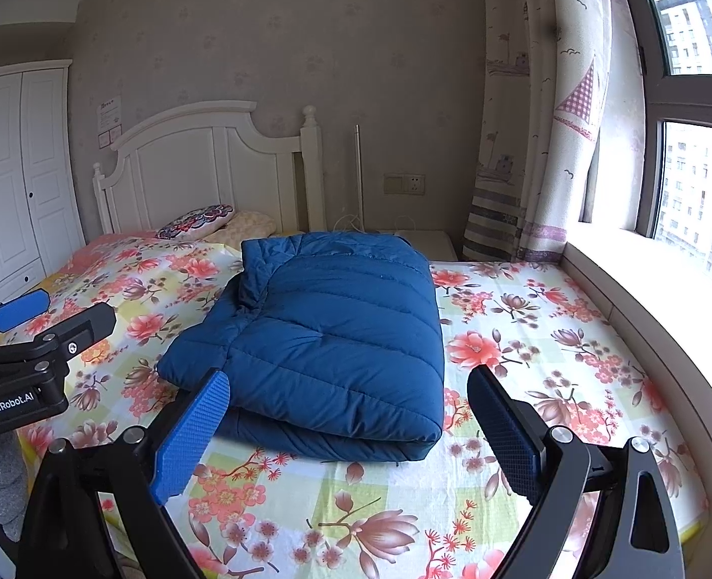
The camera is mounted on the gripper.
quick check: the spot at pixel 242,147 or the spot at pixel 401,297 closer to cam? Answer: The spot at pixel 401,297, I think.
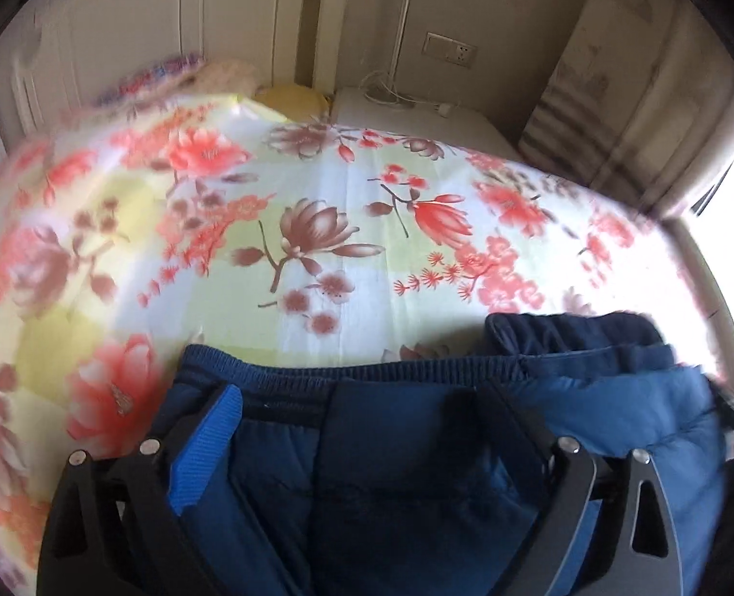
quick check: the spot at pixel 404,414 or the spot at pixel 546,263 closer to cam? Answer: The spot at pixel 404,414, I think.
